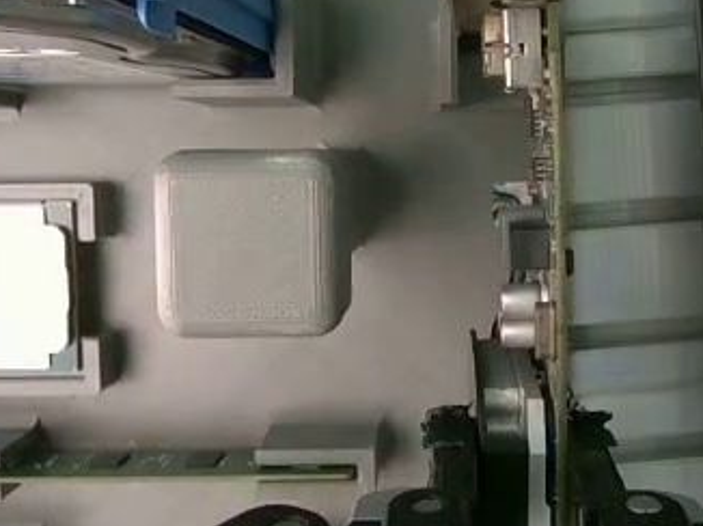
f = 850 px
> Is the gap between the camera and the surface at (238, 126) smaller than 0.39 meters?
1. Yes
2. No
1
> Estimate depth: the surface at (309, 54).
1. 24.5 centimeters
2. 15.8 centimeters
1
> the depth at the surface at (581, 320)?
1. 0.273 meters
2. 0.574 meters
1
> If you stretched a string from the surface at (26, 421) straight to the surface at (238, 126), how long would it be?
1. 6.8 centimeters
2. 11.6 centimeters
2
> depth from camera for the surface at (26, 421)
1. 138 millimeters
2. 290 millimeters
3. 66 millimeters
2
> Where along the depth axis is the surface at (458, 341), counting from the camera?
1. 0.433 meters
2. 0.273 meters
2
